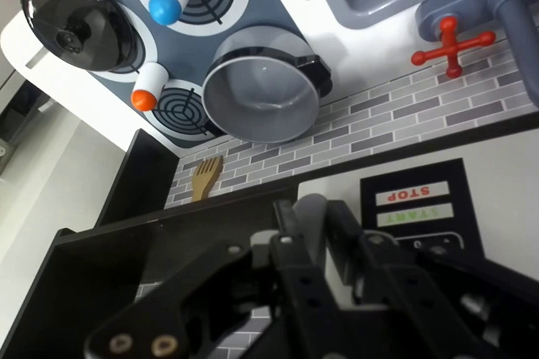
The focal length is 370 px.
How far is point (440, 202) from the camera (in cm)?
17.3
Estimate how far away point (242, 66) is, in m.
0.420
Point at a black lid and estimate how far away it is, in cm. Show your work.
Pixel: (83, 29)
Edge pixels: (36, 35), (134, 35)
Size in the image = 134 - 36 = 98 px
Real size ≈ 10.9 cm
Depth = focal length × real size / size in the image = 370 × 10.9 / 98 = 41.2 cm
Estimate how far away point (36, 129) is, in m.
1.045
